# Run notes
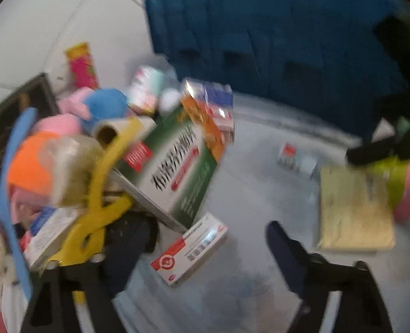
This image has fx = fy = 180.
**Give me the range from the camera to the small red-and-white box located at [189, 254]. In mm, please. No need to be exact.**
~133 mm.

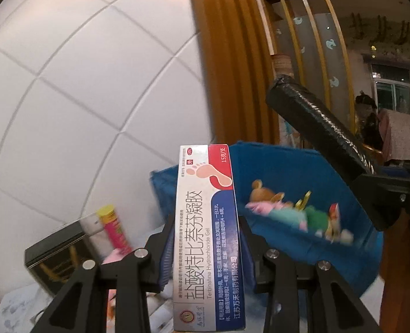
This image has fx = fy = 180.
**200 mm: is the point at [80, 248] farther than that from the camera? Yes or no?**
Yes.

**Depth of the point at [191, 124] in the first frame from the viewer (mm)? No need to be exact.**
~197 mm.

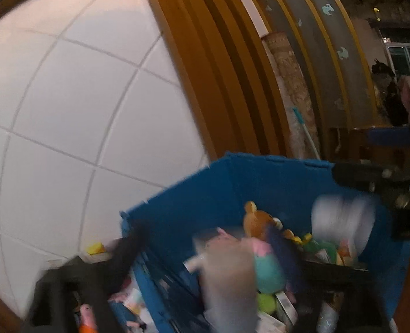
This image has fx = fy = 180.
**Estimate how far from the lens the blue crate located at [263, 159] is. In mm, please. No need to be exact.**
~467 mm.

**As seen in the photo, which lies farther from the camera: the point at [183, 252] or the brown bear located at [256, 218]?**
The point at [183, 252].

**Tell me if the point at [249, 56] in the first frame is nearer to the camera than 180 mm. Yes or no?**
No.

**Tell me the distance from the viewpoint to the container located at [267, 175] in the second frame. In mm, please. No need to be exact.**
~657 mm.

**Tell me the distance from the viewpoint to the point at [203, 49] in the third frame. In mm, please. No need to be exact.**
~618 mm.

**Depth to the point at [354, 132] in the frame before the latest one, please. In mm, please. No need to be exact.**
~1023 mm.

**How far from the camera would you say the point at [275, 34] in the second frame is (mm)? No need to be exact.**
~1201 mm.

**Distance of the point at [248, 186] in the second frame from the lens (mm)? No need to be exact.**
~744 mm.

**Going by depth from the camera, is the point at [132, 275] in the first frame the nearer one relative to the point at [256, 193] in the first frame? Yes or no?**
Yes.

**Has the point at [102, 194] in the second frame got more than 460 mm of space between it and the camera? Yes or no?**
Yes.

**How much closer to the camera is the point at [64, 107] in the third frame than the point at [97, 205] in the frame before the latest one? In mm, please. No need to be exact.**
115 mm.

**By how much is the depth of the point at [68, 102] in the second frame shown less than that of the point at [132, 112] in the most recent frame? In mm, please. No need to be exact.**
161 mm.

